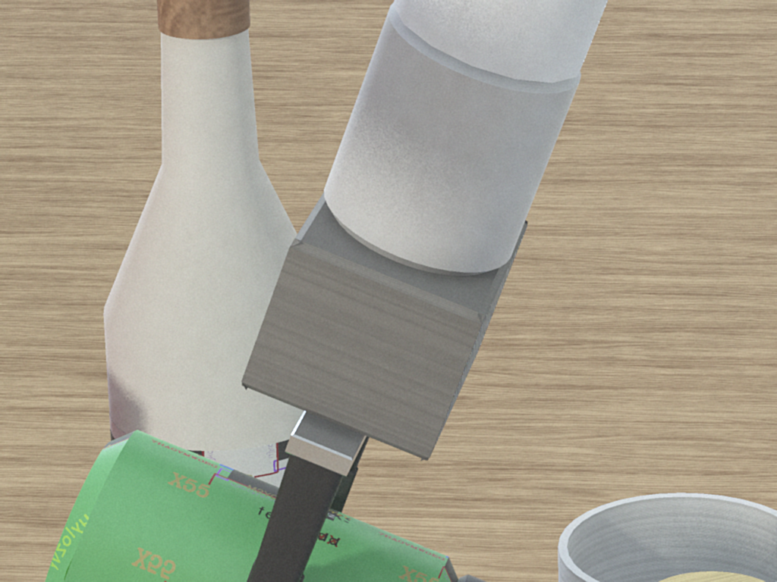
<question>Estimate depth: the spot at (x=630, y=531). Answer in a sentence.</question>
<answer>The spot at (x=630, y=531) sits about 1.21 m away.</answer>
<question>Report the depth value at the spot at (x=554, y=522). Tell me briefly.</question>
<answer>Looks like 3.54 m.</answer>
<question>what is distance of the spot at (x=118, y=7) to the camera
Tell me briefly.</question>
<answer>About 5.31 m.</answer>
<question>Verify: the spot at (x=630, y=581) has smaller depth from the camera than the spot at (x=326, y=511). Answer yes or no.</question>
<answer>no</answer>
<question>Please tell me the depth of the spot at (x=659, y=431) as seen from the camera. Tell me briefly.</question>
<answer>About 3.75 m from the camera.</answer>
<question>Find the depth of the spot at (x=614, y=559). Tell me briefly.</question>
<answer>1.21 m.</answer>
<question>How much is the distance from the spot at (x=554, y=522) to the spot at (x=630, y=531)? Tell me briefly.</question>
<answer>Straight line: 2.34 m.</answer>
